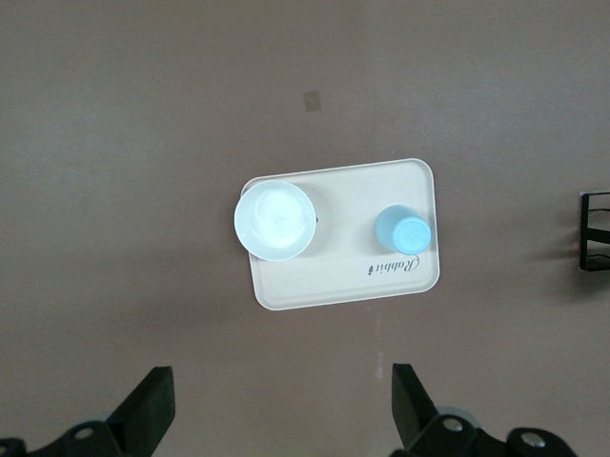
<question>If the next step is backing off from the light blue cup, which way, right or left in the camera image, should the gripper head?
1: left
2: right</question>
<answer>1</answer>
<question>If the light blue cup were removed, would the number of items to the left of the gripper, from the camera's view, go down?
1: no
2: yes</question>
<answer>1</answer>
